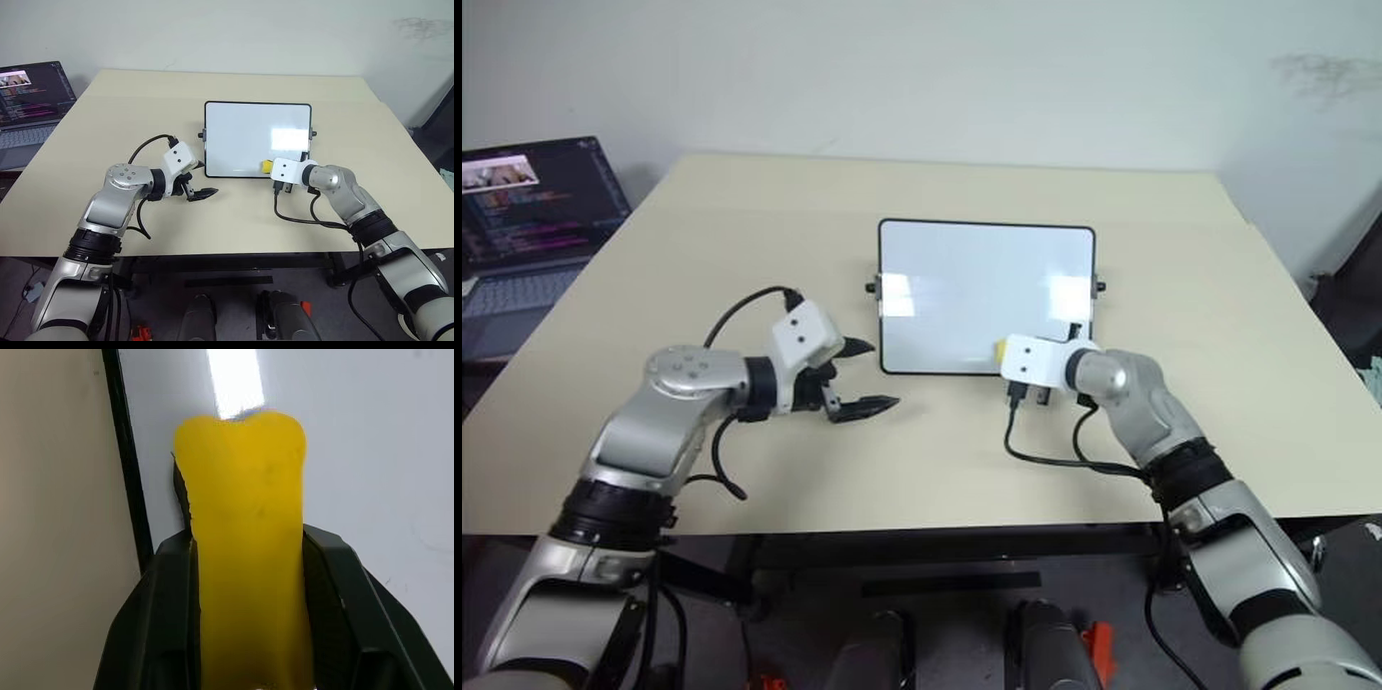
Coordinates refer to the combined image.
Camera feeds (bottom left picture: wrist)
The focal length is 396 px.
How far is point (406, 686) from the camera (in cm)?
5.9
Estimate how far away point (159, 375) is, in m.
0.101
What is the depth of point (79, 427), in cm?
9.9
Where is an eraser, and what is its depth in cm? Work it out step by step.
Pixel: (246, 556)
Edges: (238, 420), (258, 688)
Span in pixels = sqrt((258 - 238)^2 + (688 - 420)^2) = 269 px
Real span ≈ 5.8 cm
Depth = focal length * real span / span in pixels = 396 * 5.8 / 269 = 8.5 cm
